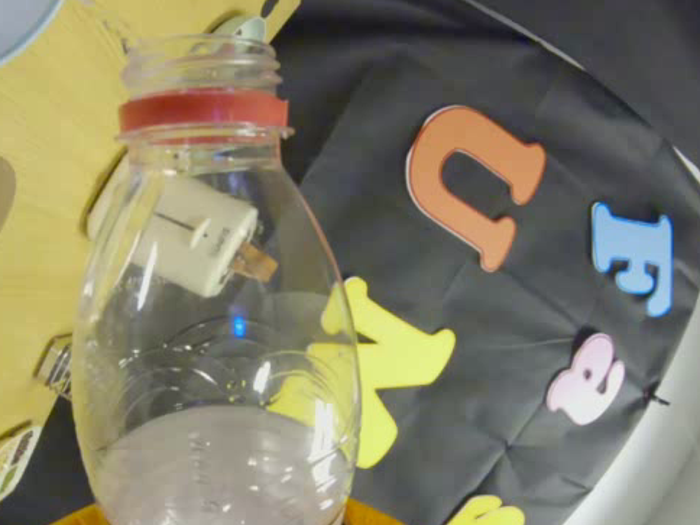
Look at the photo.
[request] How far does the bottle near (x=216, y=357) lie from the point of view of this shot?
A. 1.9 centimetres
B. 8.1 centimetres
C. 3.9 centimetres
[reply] B
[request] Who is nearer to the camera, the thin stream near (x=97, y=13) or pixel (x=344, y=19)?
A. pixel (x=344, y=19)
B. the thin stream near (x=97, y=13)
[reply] B
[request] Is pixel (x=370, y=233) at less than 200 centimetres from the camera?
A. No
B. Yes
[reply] B
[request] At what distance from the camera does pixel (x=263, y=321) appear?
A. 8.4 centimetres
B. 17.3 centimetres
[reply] A
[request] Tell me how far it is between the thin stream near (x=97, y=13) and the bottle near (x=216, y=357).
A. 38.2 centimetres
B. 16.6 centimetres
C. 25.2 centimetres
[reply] A
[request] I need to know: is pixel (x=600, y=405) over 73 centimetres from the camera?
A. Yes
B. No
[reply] A
